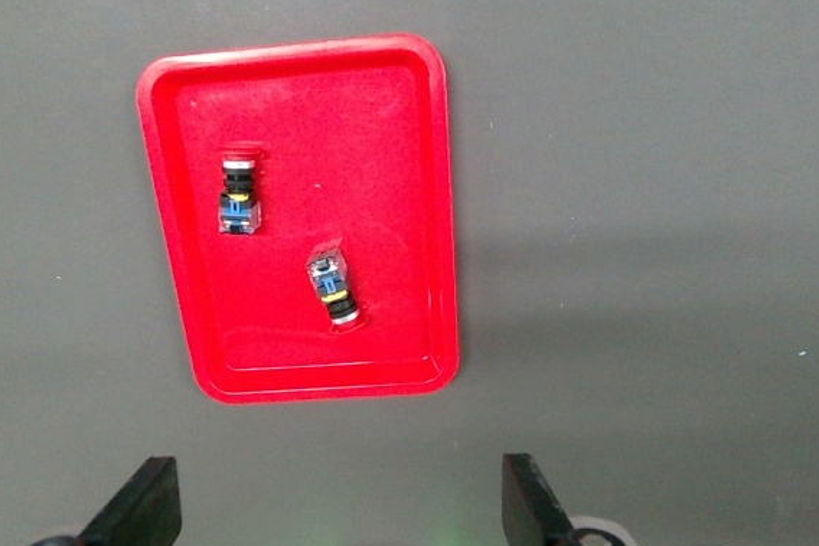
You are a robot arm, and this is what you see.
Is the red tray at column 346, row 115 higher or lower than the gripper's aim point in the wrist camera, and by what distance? up: 18.1 centimetres
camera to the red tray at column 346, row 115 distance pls 50.3 centimetres
